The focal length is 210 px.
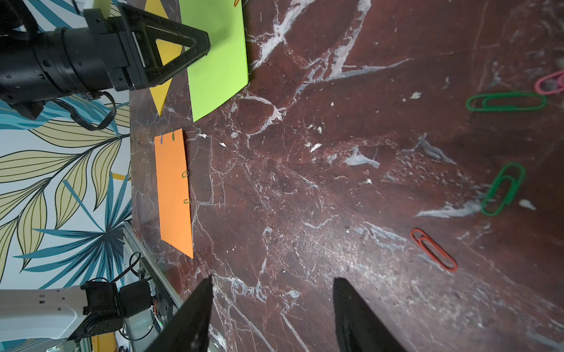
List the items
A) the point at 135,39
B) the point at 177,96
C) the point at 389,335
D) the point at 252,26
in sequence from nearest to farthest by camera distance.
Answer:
the point at 389,335, the point at 135,39, the point at 252,26, the point at 177,96

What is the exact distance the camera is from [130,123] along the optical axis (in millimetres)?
564

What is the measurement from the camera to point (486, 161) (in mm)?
119

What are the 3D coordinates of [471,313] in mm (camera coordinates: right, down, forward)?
(109, 74, 129)

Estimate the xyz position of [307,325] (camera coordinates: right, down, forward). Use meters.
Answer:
(0.024, 0.135, 0.209)

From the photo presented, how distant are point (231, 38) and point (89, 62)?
0.146m

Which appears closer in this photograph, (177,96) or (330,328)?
(330,328)

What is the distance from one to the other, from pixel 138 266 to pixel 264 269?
50.1 centimetres

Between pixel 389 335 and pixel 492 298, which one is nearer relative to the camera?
pixel 389 335

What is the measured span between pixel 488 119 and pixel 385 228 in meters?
0.082

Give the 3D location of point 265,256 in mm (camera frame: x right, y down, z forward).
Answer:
(-20, 85, 241)

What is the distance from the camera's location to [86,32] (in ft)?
0.634

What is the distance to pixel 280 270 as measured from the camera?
8.90 inches

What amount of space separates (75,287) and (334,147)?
0.522 m

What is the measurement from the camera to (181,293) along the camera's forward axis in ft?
1.337

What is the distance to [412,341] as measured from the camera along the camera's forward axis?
5.91 inches

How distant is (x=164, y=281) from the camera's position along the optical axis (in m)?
0.461

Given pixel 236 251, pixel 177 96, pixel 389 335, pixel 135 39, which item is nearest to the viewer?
pixel 389 335

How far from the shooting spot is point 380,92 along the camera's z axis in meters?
0.149

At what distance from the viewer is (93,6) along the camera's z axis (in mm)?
170

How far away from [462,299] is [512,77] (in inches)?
4.57

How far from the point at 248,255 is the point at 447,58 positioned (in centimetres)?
24.8

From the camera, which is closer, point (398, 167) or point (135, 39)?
point (398, 167)
